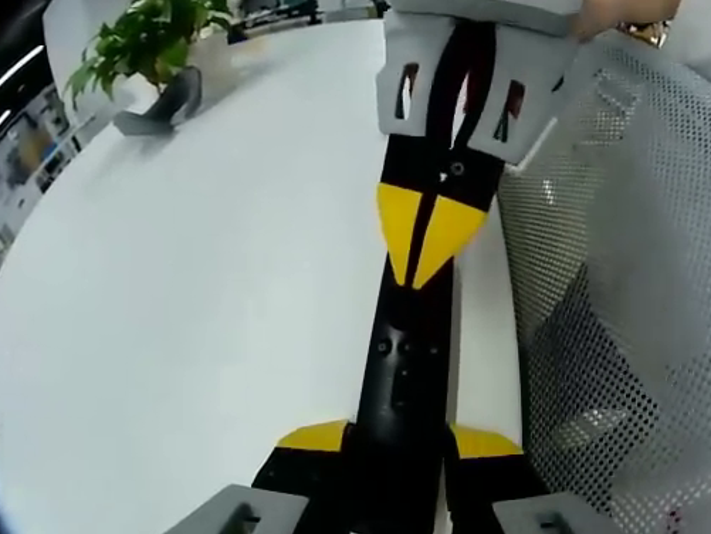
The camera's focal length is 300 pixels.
Which is nearer to the camera, would you say: the broad white table located at (189,264) or the black remote located at (409,399)? Use a full sentence. Answer: Between the broad white table located at (189,264) and the black remote located at (409,399), the one closer to the camera is the black remote.
How far is point (382,128) from where the picture was taken? Use a full sentence. Answer: Point (382,128) is at a depth of 11.4 cm.
is point (156,266) closer than 15 cm to the camera Answer: No
Straight-line distance, the broad white table located at (189,264) to the black remote located at (409,399)? Use a full sentence. Answer: The distance of the broad white table located at (189,264) from the black remote located at (409,399) is about 18.1 cm.
Judging from the image, how far is point (298,396) from point (382,128)? Tell me briefly. Answer: Straight-line distance, point (298,396) to point (382,128): 12.9 cm.
Please determine whether point (298,396) is closer to the camera than point (379,149). Answer: Yes
how far between point (373,73) and point (210,237)
Use a full sentence. Answer: Measured in 3D, the distance from point (373,73) to point (210,237) is 36.5 cm.
